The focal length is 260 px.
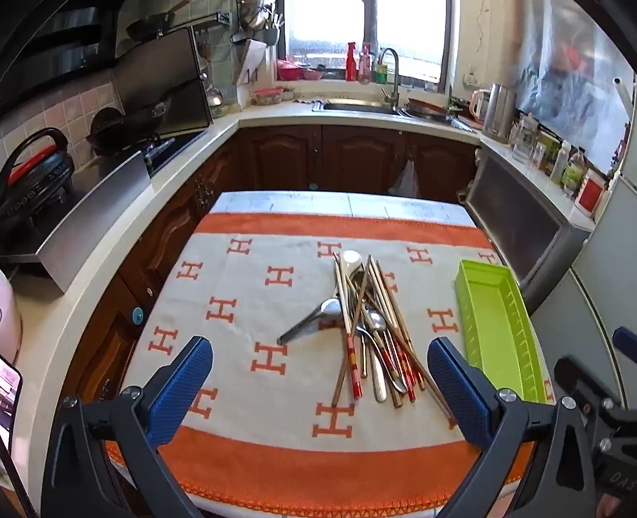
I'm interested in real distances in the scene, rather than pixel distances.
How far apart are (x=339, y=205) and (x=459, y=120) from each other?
3.730ft

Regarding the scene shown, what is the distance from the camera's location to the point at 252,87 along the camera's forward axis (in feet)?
3.685

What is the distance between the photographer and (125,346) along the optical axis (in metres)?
0.382

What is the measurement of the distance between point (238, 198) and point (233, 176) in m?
0.421

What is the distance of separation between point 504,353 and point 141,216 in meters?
0.701

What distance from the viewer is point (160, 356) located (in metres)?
0.308

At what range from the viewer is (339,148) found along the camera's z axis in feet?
3.344

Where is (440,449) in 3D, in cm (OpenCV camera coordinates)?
(15.0, 23.1, 22.1)

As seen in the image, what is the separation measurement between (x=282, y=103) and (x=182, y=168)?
0.876 meters

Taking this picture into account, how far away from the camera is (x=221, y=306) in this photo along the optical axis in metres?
0.381

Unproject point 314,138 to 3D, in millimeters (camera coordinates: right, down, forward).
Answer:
(-18, -505, 988)

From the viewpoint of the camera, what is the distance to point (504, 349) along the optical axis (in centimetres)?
31.2

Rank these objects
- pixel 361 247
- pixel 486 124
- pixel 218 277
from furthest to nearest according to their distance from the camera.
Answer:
1. pixel 486 124
2. pixel 361 247
3. pixel 218 277

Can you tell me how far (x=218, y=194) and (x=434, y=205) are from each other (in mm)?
706

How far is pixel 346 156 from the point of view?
104.1cm

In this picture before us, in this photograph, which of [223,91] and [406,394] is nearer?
[406,394]

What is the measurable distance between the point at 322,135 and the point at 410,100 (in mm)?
551

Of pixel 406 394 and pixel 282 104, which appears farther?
pixel 282 104

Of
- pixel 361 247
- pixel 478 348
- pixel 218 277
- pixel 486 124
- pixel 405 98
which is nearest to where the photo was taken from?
pixel 478 348

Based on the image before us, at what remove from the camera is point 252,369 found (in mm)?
309

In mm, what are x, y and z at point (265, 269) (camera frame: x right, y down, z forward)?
(-93, 19, 441)

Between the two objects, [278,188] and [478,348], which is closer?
[478,348]

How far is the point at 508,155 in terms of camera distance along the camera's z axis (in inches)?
30.71
